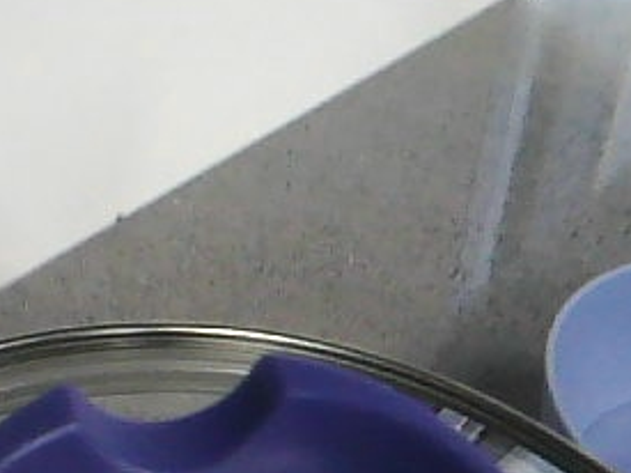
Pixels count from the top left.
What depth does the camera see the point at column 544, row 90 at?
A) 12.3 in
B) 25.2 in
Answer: B
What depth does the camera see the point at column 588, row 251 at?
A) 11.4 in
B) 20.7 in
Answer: B
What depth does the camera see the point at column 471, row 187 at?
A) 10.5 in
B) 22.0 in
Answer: B
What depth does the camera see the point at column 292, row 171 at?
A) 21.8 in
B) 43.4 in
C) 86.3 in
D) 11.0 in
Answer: A
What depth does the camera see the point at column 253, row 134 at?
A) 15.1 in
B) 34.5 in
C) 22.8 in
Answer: C
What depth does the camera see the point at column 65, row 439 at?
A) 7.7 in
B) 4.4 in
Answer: B
